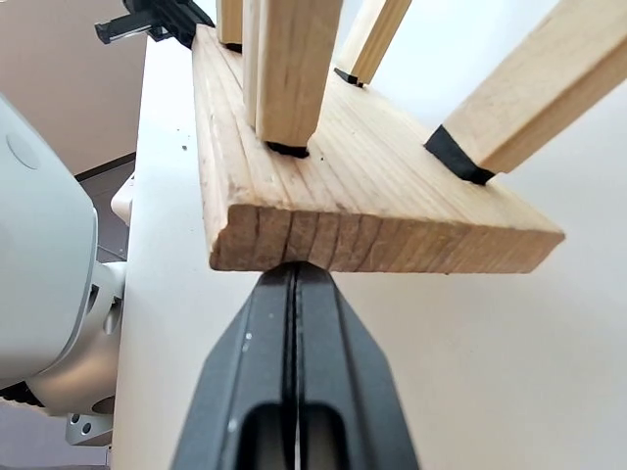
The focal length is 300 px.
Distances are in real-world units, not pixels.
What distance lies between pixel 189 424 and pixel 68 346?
0.485ft

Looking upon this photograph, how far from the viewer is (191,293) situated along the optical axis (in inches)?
8.18

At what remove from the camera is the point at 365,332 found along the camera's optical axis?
6.8cm

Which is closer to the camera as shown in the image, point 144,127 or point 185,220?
point 185,220

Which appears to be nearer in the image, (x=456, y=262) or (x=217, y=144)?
(x=217, y=144)

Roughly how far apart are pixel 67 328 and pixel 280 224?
15.1 centimetres

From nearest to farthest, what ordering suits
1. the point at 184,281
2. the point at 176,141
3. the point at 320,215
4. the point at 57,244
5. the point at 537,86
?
the point at 320,215
the point at 537,86
the point at 57,244
the point at 184,281
the point at 176,141

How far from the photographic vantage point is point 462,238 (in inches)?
3.98

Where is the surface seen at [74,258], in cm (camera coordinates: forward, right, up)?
(17.3, -13.3, -0.3)

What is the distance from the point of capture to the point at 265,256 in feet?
0.282

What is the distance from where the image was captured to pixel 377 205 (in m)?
0.089

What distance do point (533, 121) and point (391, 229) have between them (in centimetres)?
6.9

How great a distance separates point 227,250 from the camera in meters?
0.081

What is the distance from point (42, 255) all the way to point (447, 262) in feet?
0.631

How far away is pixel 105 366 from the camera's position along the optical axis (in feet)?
0.663

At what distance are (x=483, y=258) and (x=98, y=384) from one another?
244 millimetres

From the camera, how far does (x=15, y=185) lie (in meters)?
0.148

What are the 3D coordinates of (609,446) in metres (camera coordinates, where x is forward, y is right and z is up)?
(0.114, 0.122, -0.077)

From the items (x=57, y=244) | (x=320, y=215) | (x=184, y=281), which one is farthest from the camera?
(x=184, y=281)

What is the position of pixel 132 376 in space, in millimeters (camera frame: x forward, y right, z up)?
(184, -105, -77)

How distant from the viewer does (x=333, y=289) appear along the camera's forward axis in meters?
0.077

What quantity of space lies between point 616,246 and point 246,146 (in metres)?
0.191
